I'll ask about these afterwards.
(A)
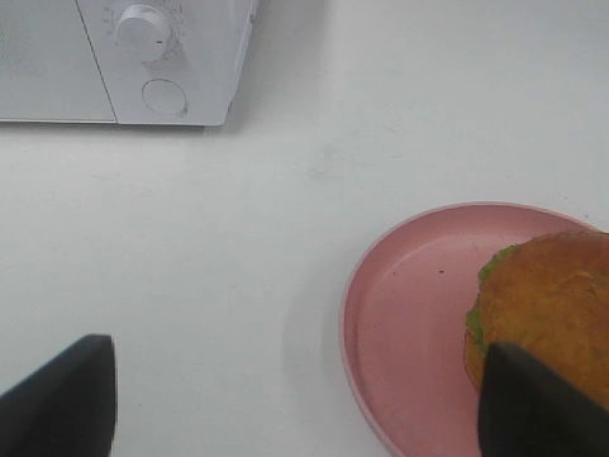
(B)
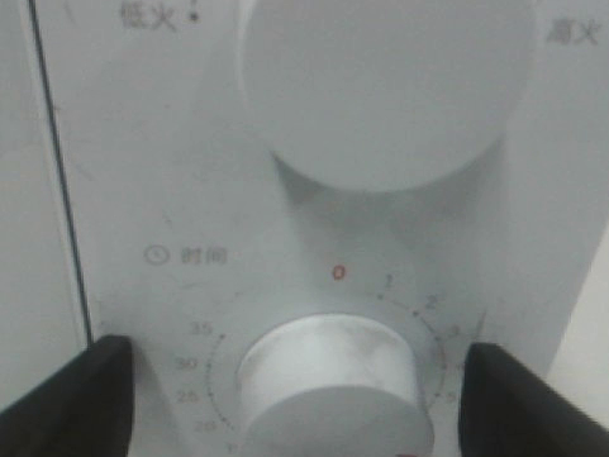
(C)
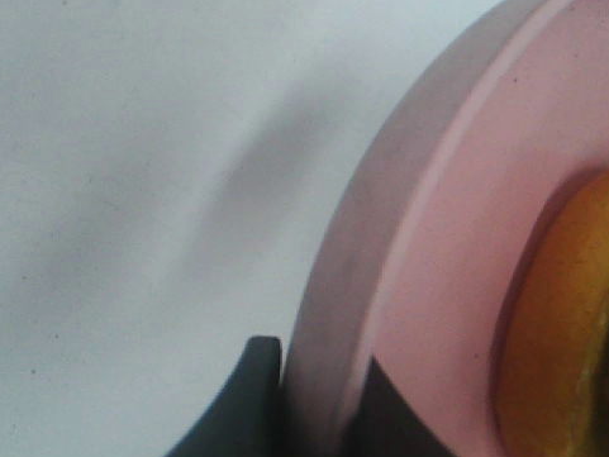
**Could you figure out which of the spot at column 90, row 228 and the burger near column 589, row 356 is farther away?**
The spot at column 90, row 228

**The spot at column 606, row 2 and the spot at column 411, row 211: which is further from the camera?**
The spot at column 606, row 2

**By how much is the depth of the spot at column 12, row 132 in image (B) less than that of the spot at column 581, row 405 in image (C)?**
3.3 centimeters

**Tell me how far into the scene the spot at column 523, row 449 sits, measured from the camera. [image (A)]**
10.4 centimeters

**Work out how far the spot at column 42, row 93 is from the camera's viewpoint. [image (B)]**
9.4 centimeters

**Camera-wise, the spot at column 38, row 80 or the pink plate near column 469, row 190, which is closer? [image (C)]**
The pink plate near column 469, row 190

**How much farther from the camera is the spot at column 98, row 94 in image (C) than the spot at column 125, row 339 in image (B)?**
8.7 centimeters

